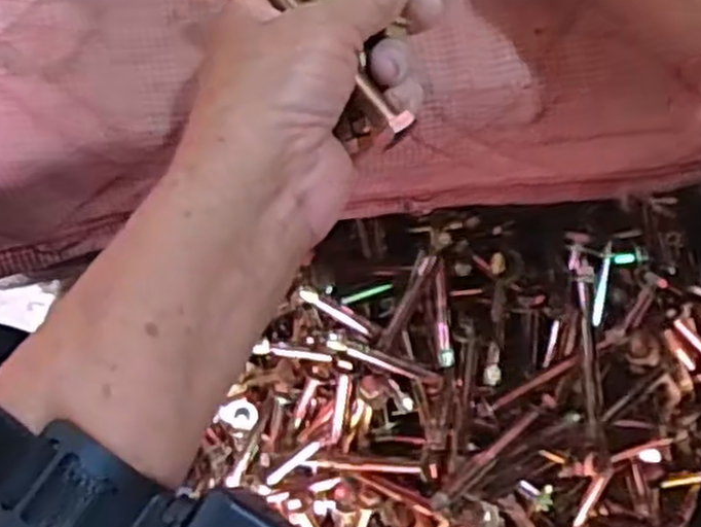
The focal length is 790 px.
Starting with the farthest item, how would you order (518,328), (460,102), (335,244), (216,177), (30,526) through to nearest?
(335,244), (518,328), (460,102), (216,177), (30,526)

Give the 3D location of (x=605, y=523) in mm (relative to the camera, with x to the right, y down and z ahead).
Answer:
(218, 223, 681)

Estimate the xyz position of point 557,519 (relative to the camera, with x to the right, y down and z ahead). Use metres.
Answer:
(0.162, 0.201, 0.623)

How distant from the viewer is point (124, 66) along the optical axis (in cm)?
34.6

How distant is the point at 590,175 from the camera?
1.444 ft

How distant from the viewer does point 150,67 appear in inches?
13.70

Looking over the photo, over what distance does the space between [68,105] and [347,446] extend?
376 mm

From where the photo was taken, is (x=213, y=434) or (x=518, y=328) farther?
(x=213, y=434)

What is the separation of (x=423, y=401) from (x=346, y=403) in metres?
0.062

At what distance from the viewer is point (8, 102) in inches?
13.43

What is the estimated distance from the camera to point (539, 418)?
543mm

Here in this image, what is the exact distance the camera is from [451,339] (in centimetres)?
53.9

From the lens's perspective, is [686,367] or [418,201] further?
[686,367]

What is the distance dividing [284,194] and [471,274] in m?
0.317

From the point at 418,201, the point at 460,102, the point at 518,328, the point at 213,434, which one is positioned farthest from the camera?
the point at 213,434

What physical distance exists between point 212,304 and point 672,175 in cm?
30.7

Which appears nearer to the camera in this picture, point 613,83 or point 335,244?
point 613,83

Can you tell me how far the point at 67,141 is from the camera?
34.6cm

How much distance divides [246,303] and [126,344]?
46mm

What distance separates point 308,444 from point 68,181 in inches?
14.27

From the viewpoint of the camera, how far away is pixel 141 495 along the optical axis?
0.799 ft

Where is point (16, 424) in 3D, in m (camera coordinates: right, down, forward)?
(-0.099, 0.048, 0.231)

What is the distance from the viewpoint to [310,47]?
26.8 centimetres
